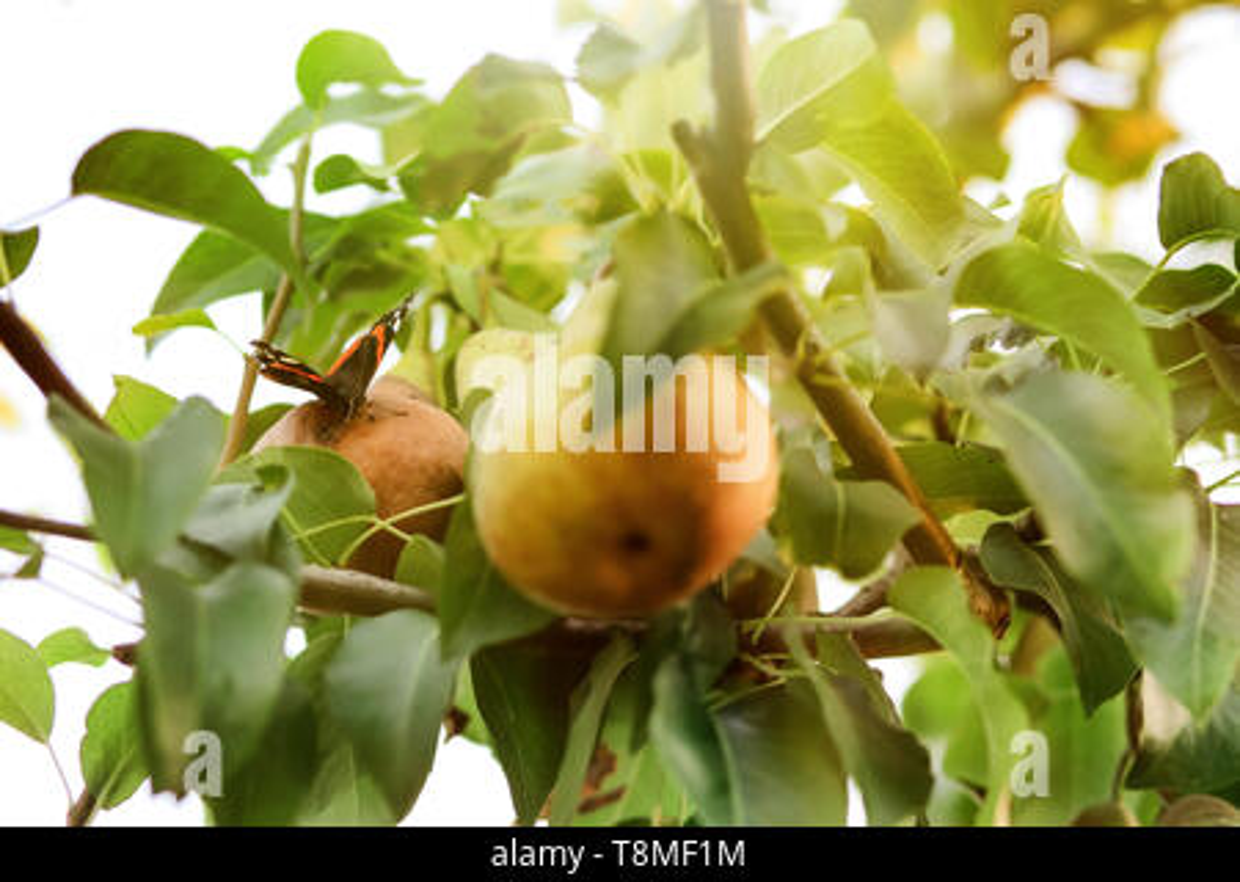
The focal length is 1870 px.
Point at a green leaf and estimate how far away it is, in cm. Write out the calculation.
Pixel: (971, 657)
Endpoints: (924, 569), (1007, 784)
Span in the image = sqrt((1007 - 924)^2 + (784 - 569)^2) = 230 px
Actual span ≈ 5.4 cm
Distance from the camera = focal length * actual span / span in the image = 1870 * 5.4 / 230 = 43.9 cm
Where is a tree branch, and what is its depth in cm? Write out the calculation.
Pixel: (406, 593)
Endpoints: (1, 519), (927, 651)
Span in the image = sqrt((927 - 1)^2 + (651 - 519)^2) = 935 px
Actual span ≈ 22.4 cm
Distance from the camera = focal length * actual span / span in the image = 1870 * 22.4 / 935 = 44.8 cm
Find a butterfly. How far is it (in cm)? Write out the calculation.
Pixel: (340, 373)
Endpoints: (268, 378), (387, 351)
Span in the image = sqrt((387 - 268)^2 + (378 - 351)^2) = 122 px
Actual span ≈ 3.3 cm
Distance from the camera = focal length * actual span / span in the image = 1870 * 3.3 / 122 = 50.6 cm
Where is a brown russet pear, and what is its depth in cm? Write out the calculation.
Pixel: (632, 500)
Endpoints: (489, 552), (772, 447)
Span in the image = sqrt((772 - 489)^2 + (552 - 447)^2) = 302 px
Actual span ≈ 6.6 cm
Distance from the camera = focal length * actual span / span in the image = 1870 * 6.6 / 302 = 40.9 cm
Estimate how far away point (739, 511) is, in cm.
40.8
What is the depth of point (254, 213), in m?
0.491
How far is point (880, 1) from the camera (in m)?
0.484
